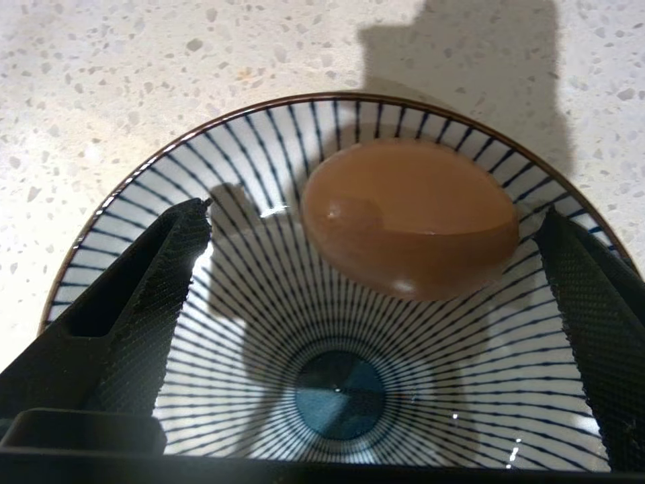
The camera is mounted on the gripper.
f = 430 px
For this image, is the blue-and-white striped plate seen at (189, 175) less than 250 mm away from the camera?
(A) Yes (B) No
A

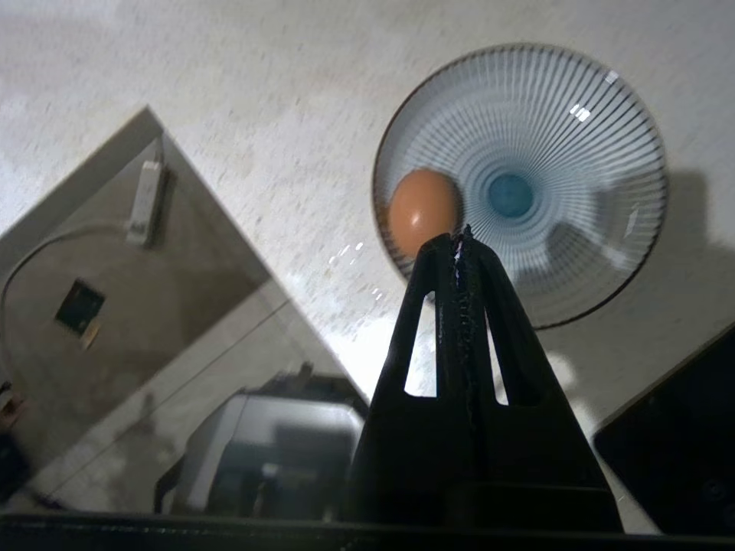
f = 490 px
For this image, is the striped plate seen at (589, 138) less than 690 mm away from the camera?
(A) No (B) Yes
B

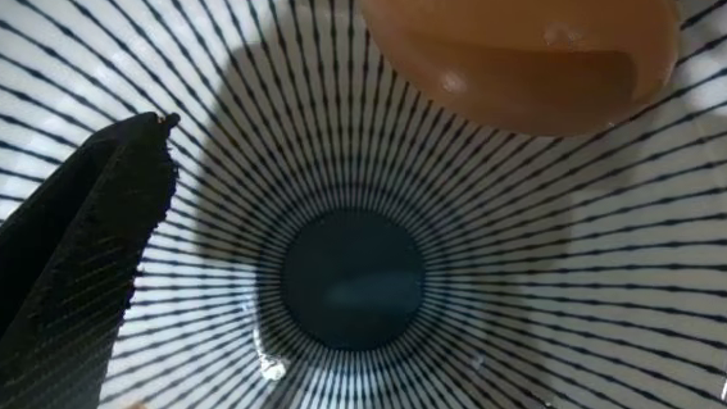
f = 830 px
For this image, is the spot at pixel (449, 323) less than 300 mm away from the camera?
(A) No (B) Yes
B

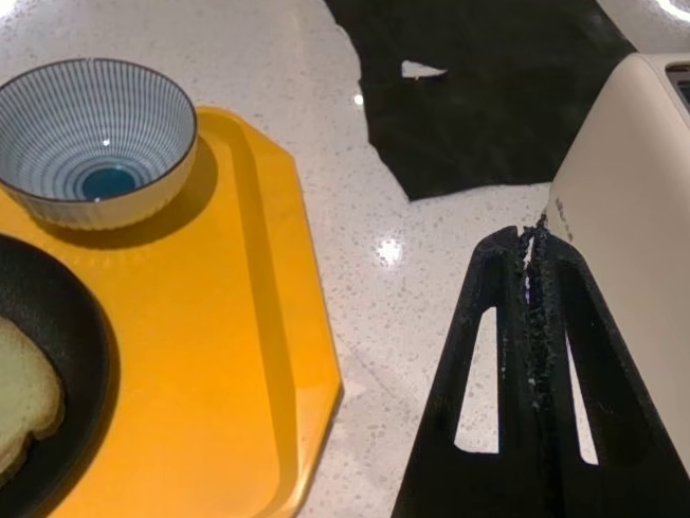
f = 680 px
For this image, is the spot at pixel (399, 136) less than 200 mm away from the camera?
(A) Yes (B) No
B

